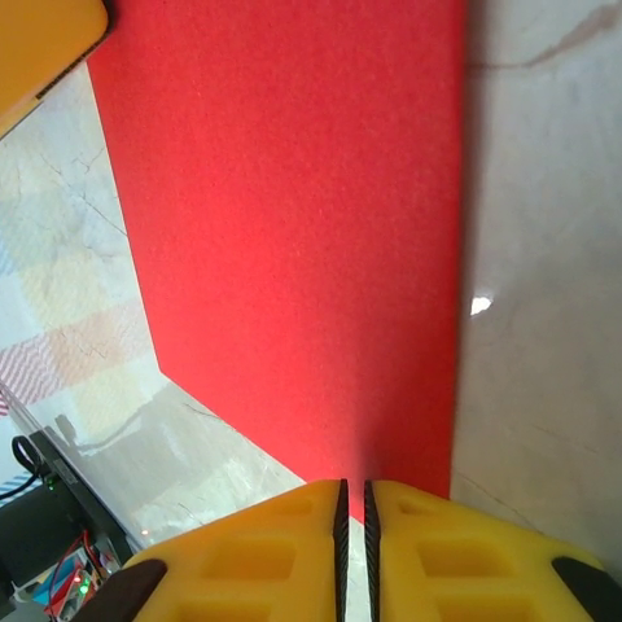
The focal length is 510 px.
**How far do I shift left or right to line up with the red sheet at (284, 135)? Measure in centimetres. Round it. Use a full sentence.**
The side-to-side move that centers the gripper on the red sheet at (284, 135) is 1 centimetre left.

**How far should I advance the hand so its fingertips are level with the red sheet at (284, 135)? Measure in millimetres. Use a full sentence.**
Depth-wise, along the approach, the red sheet at (284, 135) lies in front of the fingers by 8 millimetres.

